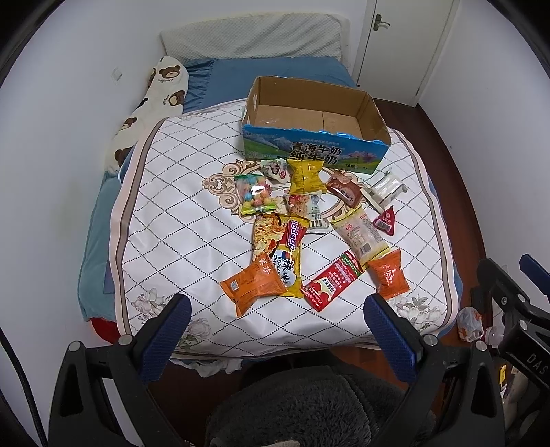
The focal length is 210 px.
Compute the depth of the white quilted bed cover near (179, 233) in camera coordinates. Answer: About 0.382 m
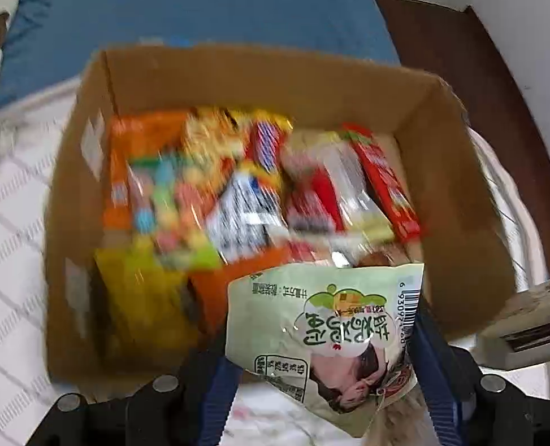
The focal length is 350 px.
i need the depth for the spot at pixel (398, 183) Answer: About 0.348 m
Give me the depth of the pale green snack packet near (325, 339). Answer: About 0.094 m
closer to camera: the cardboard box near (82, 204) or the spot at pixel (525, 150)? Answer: The cardboard box near (82, 204)
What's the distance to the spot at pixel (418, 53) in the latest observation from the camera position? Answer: About 1.555 m
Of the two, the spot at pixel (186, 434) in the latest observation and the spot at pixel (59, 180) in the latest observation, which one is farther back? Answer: The spot at pixel (59, 180) in the latest observation
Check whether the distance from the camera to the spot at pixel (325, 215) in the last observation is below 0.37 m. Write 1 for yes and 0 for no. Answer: 1
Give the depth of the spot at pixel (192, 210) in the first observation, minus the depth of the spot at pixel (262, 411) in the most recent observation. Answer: 0.130 m
